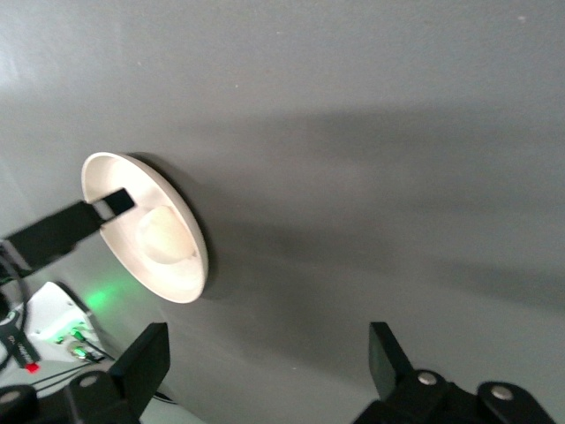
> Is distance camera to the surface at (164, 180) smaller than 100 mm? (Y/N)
N
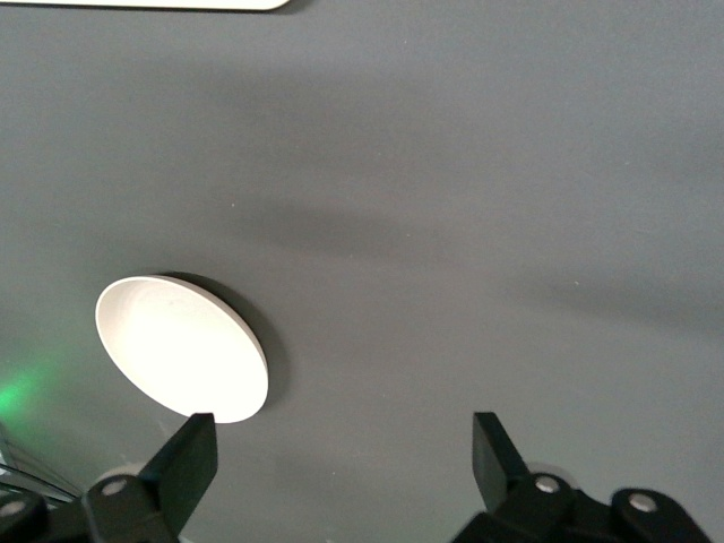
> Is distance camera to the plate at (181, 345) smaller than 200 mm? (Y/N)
N
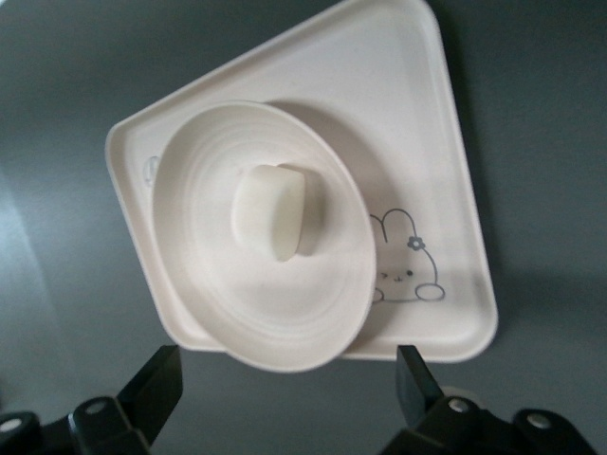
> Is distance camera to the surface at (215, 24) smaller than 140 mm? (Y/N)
N
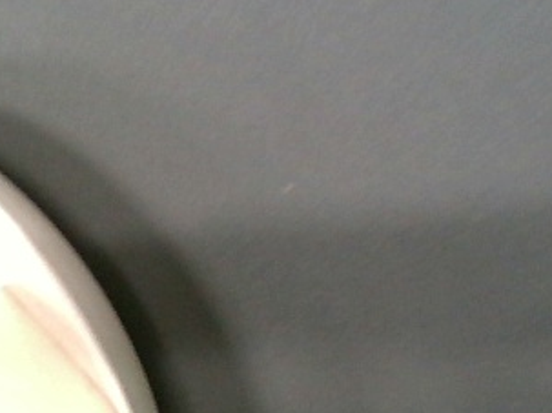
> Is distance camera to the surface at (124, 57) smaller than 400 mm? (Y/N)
Y
